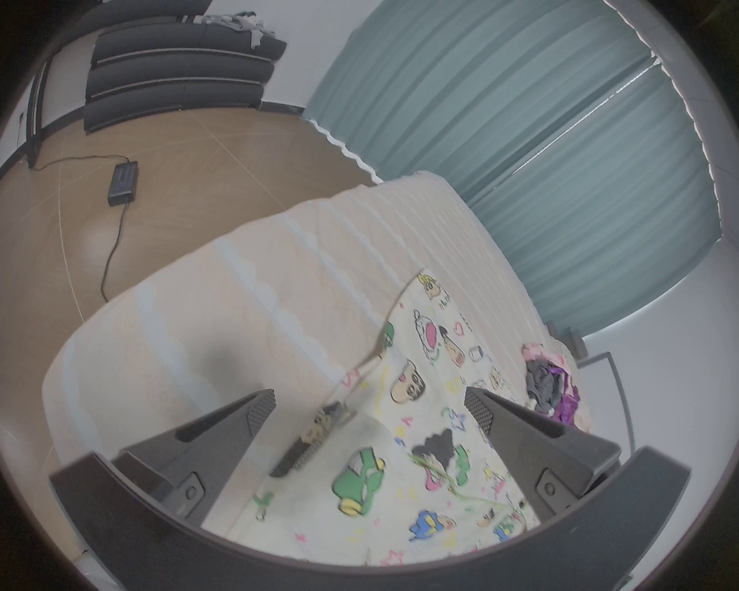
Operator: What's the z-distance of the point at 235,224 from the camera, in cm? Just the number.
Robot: 60.2
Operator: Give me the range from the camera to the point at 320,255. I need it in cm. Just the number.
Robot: 20.0
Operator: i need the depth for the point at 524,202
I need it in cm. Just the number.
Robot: 110.9
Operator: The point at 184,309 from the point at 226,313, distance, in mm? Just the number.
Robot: 29
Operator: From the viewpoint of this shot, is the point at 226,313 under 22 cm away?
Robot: yes
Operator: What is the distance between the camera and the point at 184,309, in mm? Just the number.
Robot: 102
